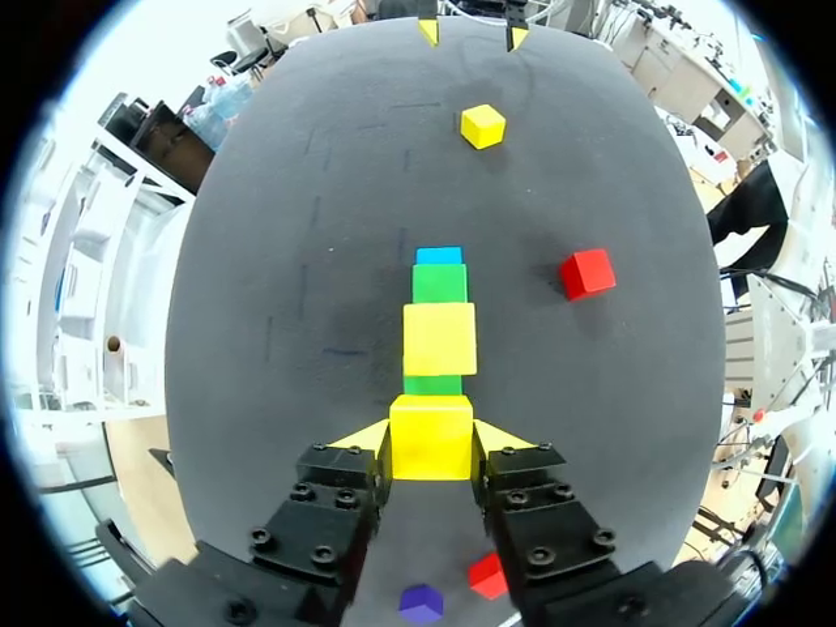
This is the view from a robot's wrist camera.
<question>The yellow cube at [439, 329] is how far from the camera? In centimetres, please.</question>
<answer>Close to 11.7 centimetres.</answer>
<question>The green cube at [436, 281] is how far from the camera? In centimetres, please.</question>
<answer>Close to 15.0 centimetres.</answer>
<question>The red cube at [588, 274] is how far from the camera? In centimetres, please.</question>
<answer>Close to 17.5 centimetres.</answer>
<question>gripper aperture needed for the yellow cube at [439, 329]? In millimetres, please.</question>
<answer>Somewhere near 31 millimetres.</answer>
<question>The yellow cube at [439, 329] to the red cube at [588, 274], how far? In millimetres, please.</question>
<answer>131 millimetres</answer>
